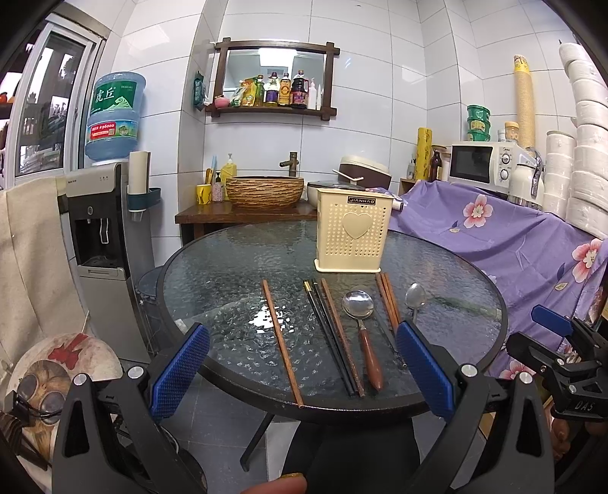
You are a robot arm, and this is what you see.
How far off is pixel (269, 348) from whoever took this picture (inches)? ~10.0 inches.
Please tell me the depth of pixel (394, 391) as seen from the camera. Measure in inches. ~7.6 inches.
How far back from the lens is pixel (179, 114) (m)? ~0.795 metres.
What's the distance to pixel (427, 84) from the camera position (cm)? ~119.6 centimetres.
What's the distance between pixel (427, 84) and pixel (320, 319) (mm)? ~1857 millimetres.
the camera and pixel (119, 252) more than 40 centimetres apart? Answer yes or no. Yes.
